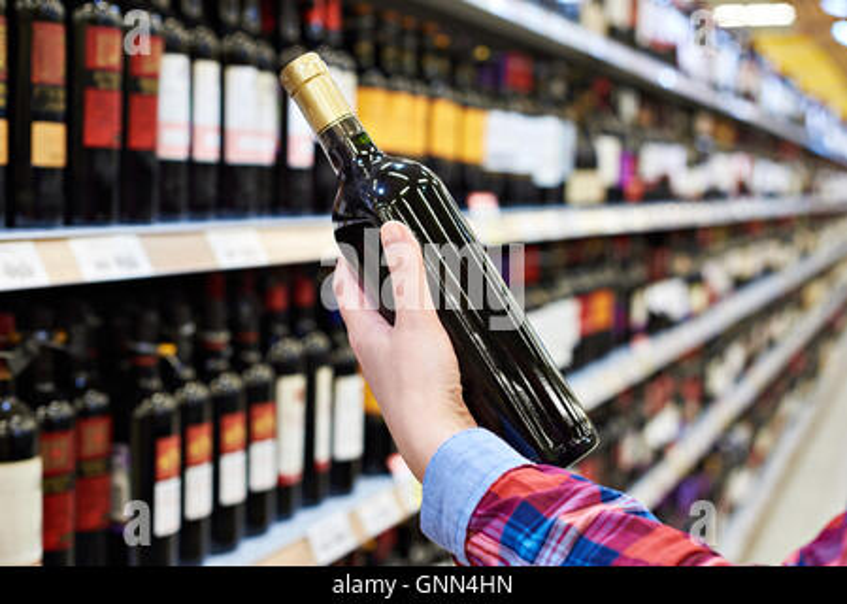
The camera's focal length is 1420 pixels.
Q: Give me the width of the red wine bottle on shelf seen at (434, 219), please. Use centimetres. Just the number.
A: 8.3
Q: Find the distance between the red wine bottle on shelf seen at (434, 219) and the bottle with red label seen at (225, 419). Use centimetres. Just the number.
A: 44.6
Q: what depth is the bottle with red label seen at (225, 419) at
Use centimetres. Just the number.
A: 138.1
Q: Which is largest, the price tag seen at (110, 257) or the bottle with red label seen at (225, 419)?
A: bottle with red label
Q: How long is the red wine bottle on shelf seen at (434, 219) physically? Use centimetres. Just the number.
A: 34.7
